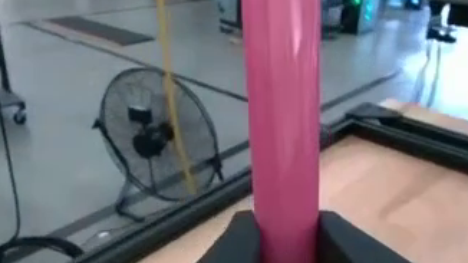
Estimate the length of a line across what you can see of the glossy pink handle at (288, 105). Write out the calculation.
True size ≈ 1.3 cm
Opposite edges: (250, 105), (317, 105)
Apparent size = 317 − 250 = 67 px
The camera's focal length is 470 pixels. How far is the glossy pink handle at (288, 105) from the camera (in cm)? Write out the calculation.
Distance from the camera = focal length × true size ÷ apparent size = 470 × 1.3 ÷ 67 = 9.1 cm
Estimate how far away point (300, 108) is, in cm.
8.9
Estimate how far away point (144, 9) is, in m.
5.396
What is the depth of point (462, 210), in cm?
47.1
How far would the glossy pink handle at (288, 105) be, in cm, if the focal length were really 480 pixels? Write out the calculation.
Distance from the camera = focal length × true size ÷ apparent size = 480 × 1.3 ÷ 67 = 9.3 cm
